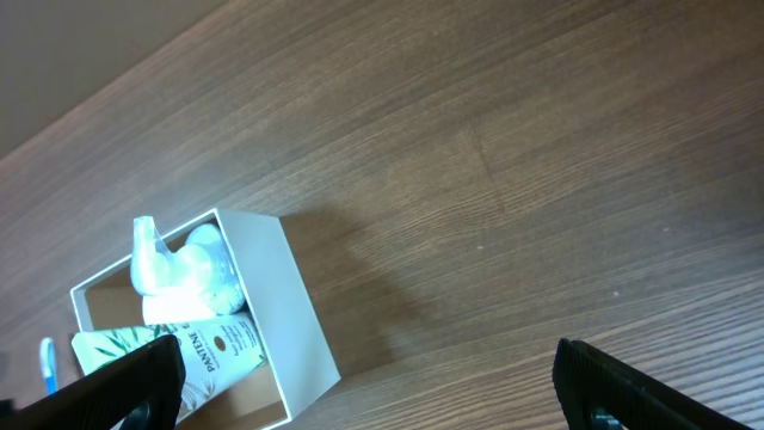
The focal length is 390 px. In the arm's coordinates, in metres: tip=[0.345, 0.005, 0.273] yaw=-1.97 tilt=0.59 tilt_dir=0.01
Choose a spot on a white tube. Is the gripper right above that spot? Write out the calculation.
White tube: at (221, 351)
Spot straight below the gripper: (457, 283)
Error right in the picture ~ -0.187 m
Error up in the picture ~ -0.054 m
Picture right, in the arm's axes = (cos(yaw), sin(yaw)) = (cos(-1.97), sin(-1.97)) = (-0.389, -0.921)
Picture up, in the arm's axes = (-sin(yaw), cos(yaw)) = (0.921, -0.389)
Move = error right * picture right + error up * picture up = -0.187 * (-0.389, -0.921) + (-0.054) * (0.921, -0.389) = (0.023, 0.193) m
Target = tip + move = (0.345, 0.005) + (0.023, 0.193) = (0.368, 0.198) m
Length of the move = sqrt(0.023**2 + 0.193**2) = 0.194 m
Lined up (within 0.02 m)? 0.194 >= 0.02, so no
